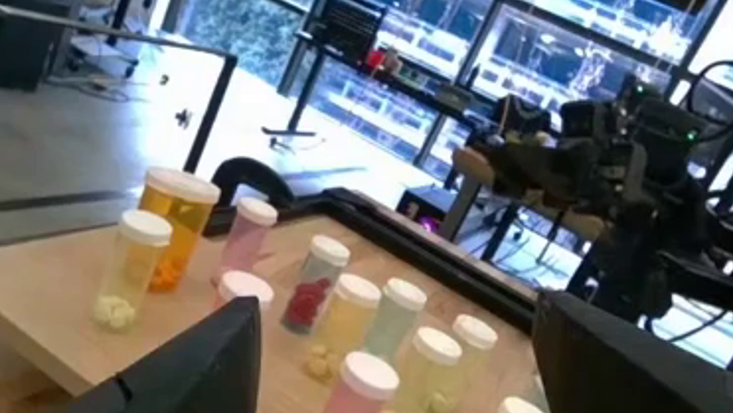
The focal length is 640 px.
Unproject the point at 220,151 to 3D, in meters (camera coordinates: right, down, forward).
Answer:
(-0.769, -0.290, 3.323)

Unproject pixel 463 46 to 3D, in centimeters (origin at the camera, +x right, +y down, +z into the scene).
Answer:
(60.1, -100.3, 404.8)

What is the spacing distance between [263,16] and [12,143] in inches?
83.60

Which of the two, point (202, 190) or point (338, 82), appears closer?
point (202, 190)

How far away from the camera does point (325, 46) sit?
13.205ft

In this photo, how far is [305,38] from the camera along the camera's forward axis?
4.022 m

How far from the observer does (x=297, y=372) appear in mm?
377

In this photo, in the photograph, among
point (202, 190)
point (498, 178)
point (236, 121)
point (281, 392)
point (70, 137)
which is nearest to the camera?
point (281, 392)

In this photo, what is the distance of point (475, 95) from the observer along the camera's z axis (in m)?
3.812

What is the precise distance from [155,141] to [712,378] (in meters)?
3.518

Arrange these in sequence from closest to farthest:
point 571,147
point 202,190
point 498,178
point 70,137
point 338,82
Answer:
1. point 202,190
2. point 571,147
3. point 498,178
4. point 70,137
5. point 338,82

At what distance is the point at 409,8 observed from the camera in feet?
13.370

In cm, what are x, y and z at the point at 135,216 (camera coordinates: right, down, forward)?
(-12.0, 0.5, 32.6)

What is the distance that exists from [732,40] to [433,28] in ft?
5.622

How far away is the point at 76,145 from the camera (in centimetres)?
287.6

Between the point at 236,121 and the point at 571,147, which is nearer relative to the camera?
the point at 571,147

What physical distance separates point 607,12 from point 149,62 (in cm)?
292.9

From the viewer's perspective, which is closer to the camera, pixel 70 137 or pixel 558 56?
pixel 70 137

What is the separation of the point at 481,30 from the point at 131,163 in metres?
2.226

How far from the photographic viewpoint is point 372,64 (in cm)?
398.2

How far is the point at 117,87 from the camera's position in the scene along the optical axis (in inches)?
150.09

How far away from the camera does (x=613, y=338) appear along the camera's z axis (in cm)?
8.5

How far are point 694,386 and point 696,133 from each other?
0.645 metres
